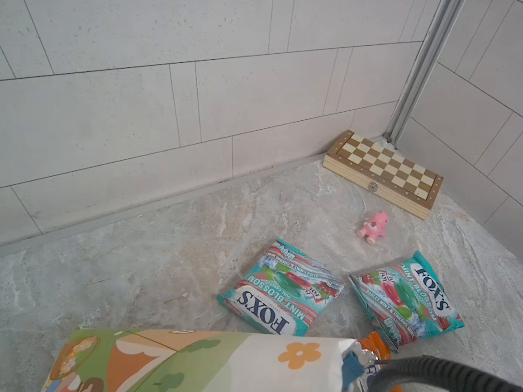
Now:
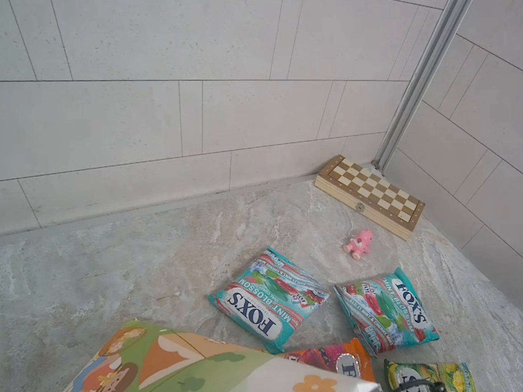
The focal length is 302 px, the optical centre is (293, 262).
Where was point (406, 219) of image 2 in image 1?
[424, 196]
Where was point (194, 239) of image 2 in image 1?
[199, 235]
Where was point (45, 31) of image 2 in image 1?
[16, 21]
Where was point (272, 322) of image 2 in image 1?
[285, 320]
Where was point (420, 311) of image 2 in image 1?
[442, 298]
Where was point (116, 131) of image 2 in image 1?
[107, 126]
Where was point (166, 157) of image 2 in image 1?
[163, 149]
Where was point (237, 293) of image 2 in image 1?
[246, 292]
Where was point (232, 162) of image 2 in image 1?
[234, 148]
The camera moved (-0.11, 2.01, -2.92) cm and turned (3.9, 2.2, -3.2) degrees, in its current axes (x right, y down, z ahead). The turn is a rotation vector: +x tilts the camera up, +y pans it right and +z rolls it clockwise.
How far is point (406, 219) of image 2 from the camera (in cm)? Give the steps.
Same point in image 1: (424, 196)
Lens distortion: small
Corrected for the turn = (424, 196) rotated by (-3.9, -2.2, 3.2) degrees = (412, 225)
Disparity in x = 412 - 406 = 6 px, too small to triangulate
Estimated depth ≈ 67.0 cm
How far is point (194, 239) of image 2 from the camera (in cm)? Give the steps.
Same point in image 1: (199, 235)
Lens distortion: small
Corrected for the turn = (199, 235) rotated by (-3.9, -2.2, 3.2) degrees = (188, 250)
Disparity in y = 250 - 239 = 11 px
Pixels from centre = 250 - 262 = -12 px
Depth = (focal length × move down - pixels from centre × move ahead) / disparity = (302 × 2.01 - (-12) × (-2.92)) / 11 = (607.02 - 35.04) / 11 = 571.98 / 11 = 52.0 cm
